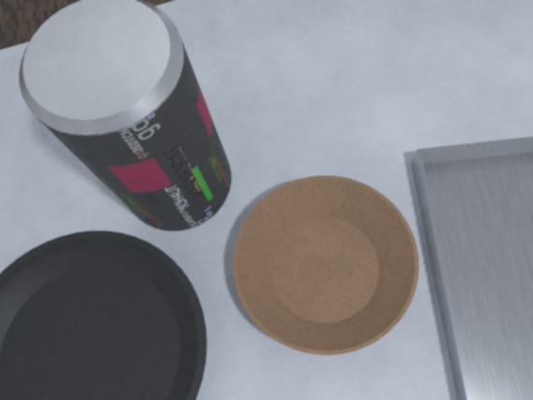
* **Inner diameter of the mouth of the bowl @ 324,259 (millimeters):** 94
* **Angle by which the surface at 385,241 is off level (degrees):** 47
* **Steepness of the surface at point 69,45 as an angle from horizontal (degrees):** 0
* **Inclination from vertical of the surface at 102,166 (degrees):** 0
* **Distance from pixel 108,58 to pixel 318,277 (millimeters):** 153
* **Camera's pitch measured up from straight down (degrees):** 23
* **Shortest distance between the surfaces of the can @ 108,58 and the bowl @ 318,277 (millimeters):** 23
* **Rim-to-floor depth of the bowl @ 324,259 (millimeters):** 18
